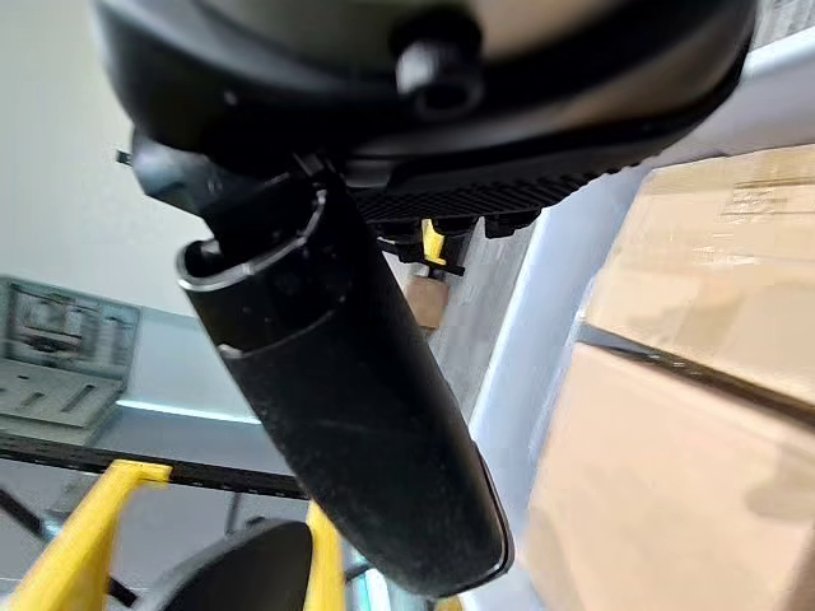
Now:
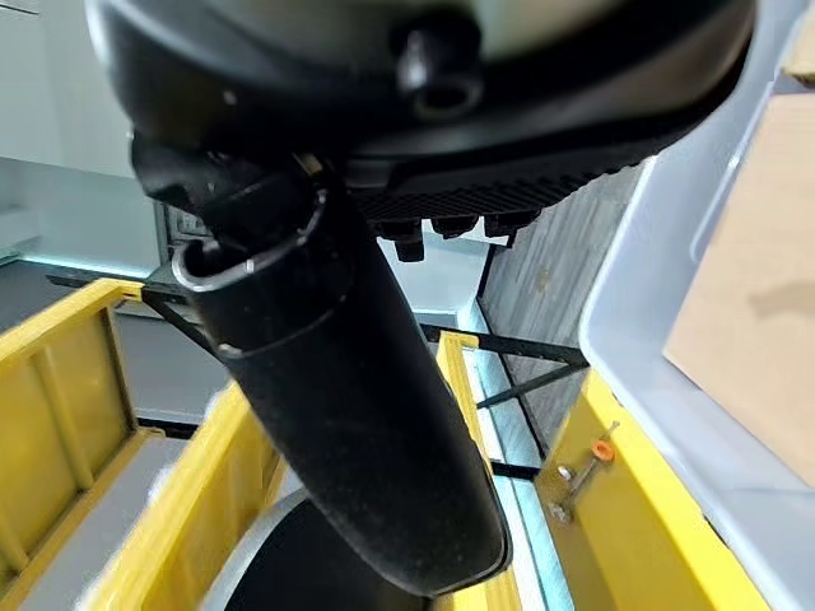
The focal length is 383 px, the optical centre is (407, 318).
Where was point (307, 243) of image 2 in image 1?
on the gripper
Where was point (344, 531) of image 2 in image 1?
on the gripper
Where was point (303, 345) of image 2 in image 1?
on the gripper
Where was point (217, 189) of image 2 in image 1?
on the gripper
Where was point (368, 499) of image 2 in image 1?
on the gripper
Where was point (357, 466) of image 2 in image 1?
on the gripper
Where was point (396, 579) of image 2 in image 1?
on the gripper
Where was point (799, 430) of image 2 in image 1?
out of view
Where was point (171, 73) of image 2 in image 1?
on the gripper
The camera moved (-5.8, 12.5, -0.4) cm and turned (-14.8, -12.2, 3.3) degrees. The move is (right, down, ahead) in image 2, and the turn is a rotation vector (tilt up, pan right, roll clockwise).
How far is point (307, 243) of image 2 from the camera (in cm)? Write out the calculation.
In image 1: it moves with the camera, so can't triangulate
Depth: about 5.9 cm
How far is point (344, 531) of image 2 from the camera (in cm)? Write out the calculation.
In image 1: it moves with the camera, so can't triangulate
Depth: about 8.3 cm
